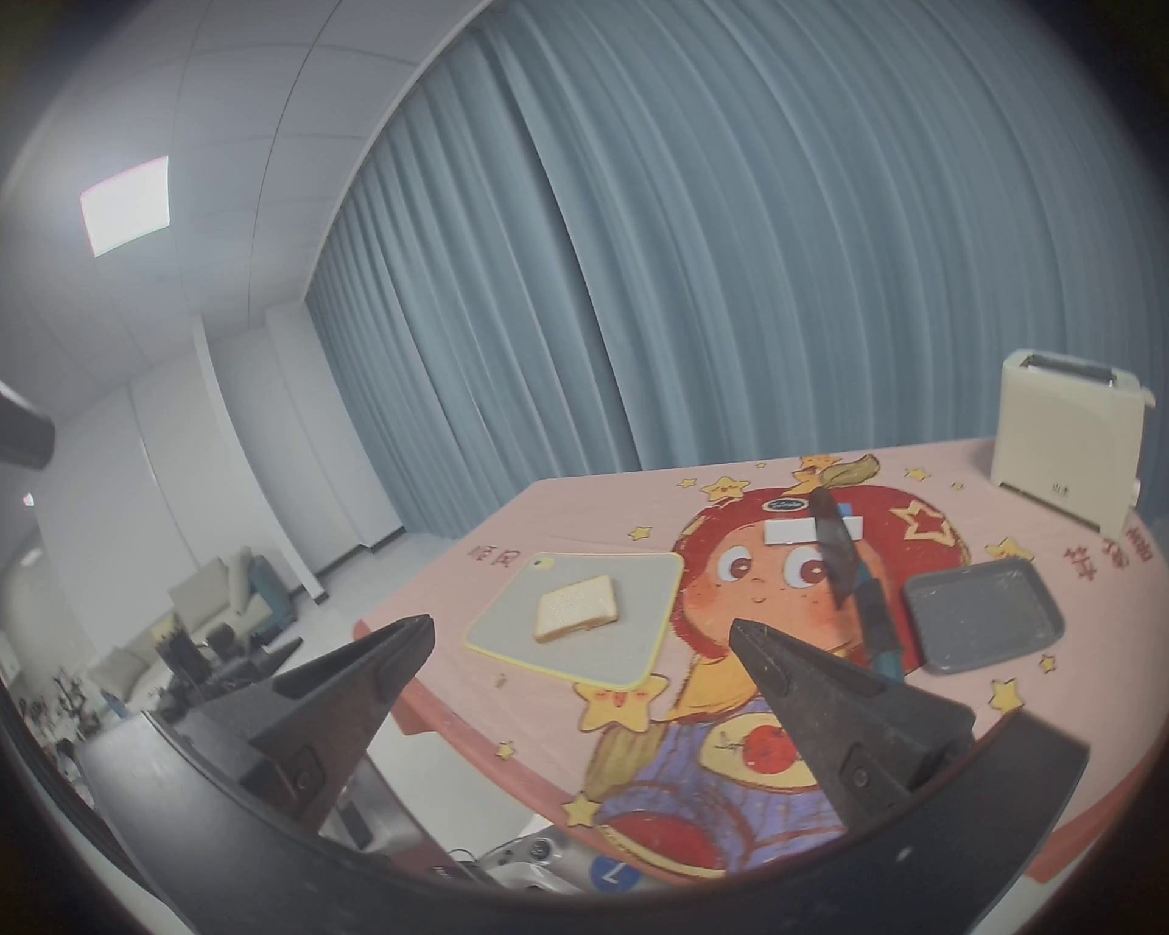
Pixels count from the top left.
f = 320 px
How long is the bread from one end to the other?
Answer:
99 millimetres
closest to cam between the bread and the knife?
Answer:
the knife
